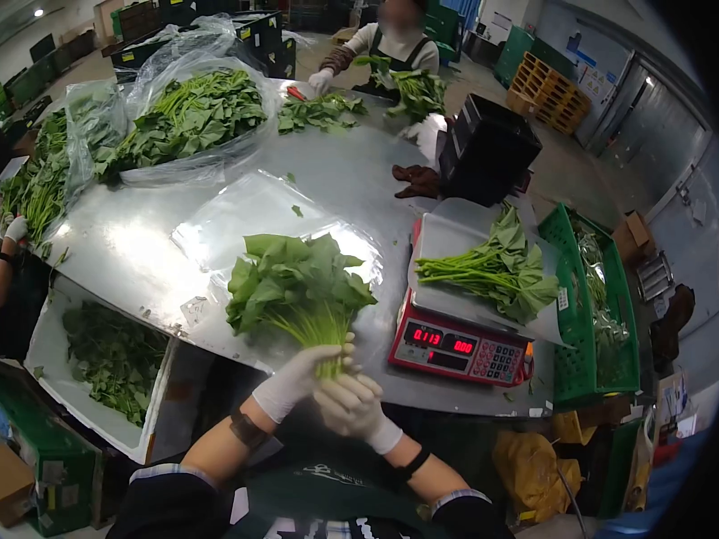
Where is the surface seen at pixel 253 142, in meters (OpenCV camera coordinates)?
(-0.316, -0.397, 0.743)

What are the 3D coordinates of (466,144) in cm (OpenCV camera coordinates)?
(27.7, -30.8, 60.7)

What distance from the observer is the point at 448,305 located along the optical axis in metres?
0.479

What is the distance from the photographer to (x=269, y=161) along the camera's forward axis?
2.330 feet

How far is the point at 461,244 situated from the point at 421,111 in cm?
52.4

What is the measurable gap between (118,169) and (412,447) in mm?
1037

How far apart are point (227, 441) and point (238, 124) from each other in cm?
76.1

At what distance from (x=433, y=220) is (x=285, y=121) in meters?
0.598

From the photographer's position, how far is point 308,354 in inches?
15.61

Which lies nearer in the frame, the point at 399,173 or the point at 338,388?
the point at 338,388

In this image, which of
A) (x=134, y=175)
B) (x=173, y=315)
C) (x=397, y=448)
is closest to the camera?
(x=397, y=448)

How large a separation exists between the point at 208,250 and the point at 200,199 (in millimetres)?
170

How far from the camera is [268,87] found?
86.7 centimetres

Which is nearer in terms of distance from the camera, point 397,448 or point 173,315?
point 397,448

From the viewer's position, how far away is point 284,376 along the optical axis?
15.20 inches

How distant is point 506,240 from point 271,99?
89.5cm

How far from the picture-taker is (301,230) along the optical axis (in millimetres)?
611

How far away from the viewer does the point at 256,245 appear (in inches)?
17.79

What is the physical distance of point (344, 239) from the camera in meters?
0.610

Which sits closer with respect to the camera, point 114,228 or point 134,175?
point 114,228

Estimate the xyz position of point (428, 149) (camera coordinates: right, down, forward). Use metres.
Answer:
(0.250, -0.414, 0.880)

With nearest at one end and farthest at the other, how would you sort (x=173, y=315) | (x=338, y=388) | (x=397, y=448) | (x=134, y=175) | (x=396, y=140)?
(x=338, y=388), (x=397, y=448), (x=173, y=315), (x=134, y=175), (x=396, y=140)

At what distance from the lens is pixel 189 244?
21.25 inches
